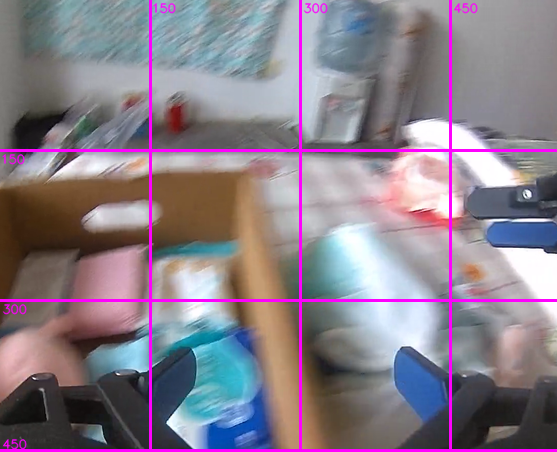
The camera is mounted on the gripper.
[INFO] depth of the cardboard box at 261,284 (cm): 28.0
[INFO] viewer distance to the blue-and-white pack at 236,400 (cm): 23.3
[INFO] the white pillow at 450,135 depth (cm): 68.9
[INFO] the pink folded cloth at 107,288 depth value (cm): 33.3
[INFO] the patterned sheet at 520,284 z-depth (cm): 46.9
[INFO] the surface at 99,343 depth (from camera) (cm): 31.3
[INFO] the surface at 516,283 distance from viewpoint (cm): 46.7
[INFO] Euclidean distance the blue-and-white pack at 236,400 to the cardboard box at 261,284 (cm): 8.8
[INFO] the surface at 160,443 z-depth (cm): 6.4
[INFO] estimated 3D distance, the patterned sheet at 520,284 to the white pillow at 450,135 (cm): 34.5
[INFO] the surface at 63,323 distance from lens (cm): 29.2
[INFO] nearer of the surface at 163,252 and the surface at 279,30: surface at 163,252
